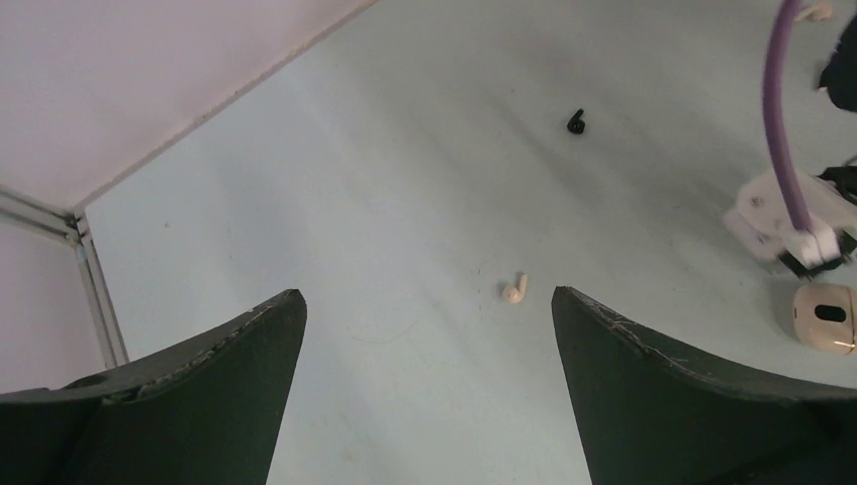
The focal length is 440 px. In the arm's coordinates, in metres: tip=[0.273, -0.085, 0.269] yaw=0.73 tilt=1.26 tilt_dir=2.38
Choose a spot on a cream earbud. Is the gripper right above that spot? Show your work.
Cream earbud: pixel (512, 293)
Going straight down, the gripper lands at: (501, 371)
Gap right in the image ≈ 0.015 m
Gap up in the image ≈ 0.068 m
Image right, in the arm's axes = (cos(yaw), sin(yaw)) = (cos(0.73), sin(0.73)) = (0.745, 0.667)
Image up, in the arm's axes = (-sin(yaw), cos(yaw)) = (-0.667, 0.745)
Move = gap right × image right + gap up × image up = 0.015 × (0.745, 0.667) + 0.068 × (-0.667, 0.745) = (-0.034, 0.061) m
New position = tip + move = (0.273, -0.085) + (-0.034, 0.061) = (0.239, -0.024) m
Distance to move = √((-0.034)² + 0.061²) = 0.070 m
Lined up (within 0.02 m)? 0.070 ≥ 0.02, so no
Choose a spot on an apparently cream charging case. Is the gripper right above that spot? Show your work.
Apparently cream charging case: pixel (826, 302)
Going straight down, the gripper lands at: (501, 371)
Gap right in the image ≈ 0.256 m
Gap up in the image ≈ 0.043 m
Image right, in the arm's axes = (cos(yaw), sin(yaw)) = (cos(0.73), sin(0.73)) = (0.745, 0.667)
Image up, in the arm's axes = (-sin(yaw), cos(yaw)) = (-0.667, 0.745)
Move = gap right × image right + gap up × image up = 0.256 × (0.745, 0.667) + 0.043 × (-0.667, 0.745) = (0.162, 0.203) m
New position = tip + move = (0.273, -0.085) + (0.162, 0.203) = (0.435, 0.118) m
Distance to move = √(0.162² + 0.203²) = 0.260 m
Lined up (within 0.02 m)? 0.260 ≥ 0.02, so no
